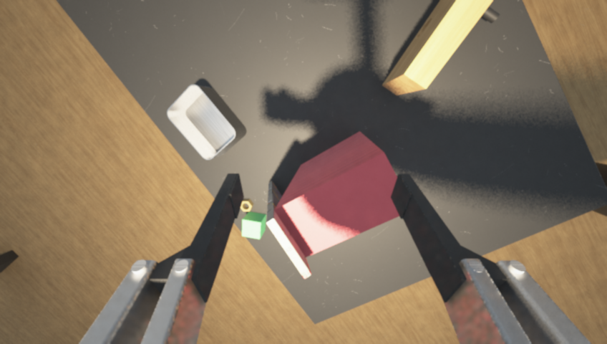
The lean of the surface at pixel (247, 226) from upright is 90 deg.
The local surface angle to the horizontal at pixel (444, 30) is 0 deg.
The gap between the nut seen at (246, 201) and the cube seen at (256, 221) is 0.2 in.
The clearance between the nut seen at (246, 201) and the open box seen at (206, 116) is 3.4 in.
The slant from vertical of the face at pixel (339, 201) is 90 deg.
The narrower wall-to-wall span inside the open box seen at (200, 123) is 2.6 in.
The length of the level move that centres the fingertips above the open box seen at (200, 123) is 7.2 in.
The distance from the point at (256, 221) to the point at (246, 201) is 1.6 in.
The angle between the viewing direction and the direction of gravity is 18 deg.
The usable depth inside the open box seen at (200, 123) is 1.6 in.
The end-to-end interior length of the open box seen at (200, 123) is 3.5 in.
